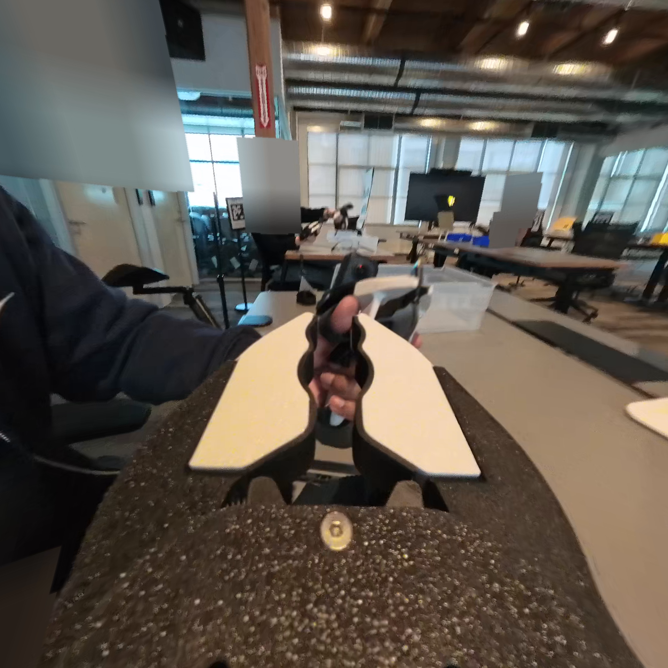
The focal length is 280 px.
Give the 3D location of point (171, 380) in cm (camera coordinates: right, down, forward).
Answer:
(-19.7, 5.6, 33.8)

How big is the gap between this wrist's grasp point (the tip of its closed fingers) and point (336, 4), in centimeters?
495.4

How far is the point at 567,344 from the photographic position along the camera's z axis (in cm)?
51.8

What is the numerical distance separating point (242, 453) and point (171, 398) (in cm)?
33.7

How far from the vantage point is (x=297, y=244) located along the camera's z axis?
7.295 ft

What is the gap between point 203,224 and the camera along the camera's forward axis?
14.867ft

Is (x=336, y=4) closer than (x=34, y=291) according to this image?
No

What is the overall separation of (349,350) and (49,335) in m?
0.306

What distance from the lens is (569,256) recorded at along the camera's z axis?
2378 mm

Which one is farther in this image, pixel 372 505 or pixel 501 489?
pixel 372 505

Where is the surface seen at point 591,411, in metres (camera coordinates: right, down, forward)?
(0.309, 0.093, 0.337)

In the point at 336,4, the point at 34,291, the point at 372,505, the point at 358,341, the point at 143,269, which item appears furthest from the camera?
the point at 336,4

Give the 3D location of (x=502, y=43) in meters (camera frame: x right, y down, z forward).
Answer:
(2.362, -4.076, 3.934)

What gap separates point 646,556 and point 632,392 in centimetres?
27.1

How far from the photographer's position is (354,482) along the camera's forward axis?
9.46 inches

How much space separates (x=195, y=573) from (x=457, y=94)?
20.949ft

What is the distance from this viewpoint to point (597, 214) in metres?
3.342

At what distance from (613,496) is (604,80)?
669.1cm

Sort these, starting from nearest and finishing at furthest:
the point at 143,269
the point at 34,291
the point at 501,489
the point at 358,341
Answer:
the point at 501,489
the point at 358,341
the point at 34,291
the point at 143,269

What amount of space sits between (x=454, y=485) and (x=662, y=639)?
22.2cm

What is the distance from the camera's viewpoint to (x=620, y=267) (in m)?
2.091

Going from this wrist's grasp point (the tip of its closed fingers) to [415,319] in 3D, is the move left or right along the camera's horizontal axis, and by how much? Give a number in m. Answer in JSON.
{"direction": "right", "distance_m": 0.065}

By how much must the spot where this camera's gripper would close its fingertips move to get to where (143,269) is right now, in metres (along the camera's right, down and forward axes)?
(-0.394, -0.126, 0.435)

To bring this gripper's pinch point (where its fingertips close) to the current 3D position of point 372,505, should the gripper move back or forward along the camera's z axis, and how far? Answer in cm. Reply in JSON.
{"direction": "forward", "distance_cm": 7.7}

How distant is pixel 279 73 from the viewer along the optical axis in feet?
11.515

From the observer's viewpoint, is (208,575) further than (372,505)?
No

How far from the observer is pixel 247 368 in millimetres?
91
